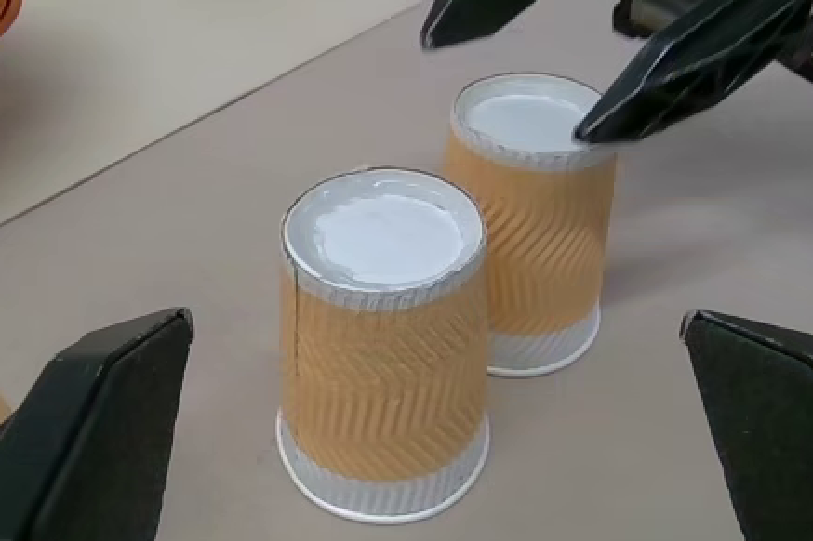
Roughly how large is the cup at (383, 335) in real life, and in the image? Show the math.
True size ≈ 10.4 cm
Endpoints: (383, 170), (383, 523)
Size in the image = 523 - 170 = 353 px
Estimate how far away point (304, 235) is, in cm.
18.9
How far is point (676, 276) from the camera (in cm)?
29.4
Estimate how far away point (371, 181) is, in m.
0.205
